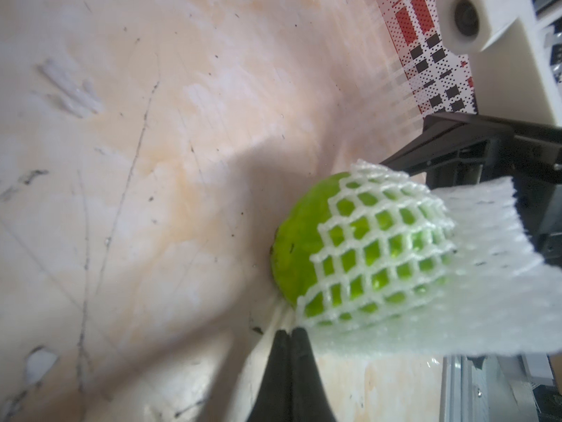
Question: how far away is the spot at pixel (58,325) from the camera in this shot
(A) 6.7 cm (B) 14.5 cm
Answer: (A) 6.7 cm

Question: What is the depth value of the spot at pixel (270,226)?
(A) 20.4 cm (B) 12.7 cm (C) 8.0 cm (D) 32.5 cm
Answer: (B) 12.7 cm

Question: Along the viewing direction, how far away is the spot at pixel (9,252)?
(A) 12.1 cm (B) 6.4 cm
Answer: (B) 6.4 cm

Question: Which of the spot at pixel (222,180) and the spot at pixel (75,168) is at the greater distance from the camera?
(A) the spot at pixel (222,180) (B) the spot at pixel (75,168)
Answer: (A) the spot at pixel (222,180)

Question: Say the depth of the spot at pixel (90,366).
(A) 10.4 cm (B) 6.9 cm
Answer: (B) 6.9 cm

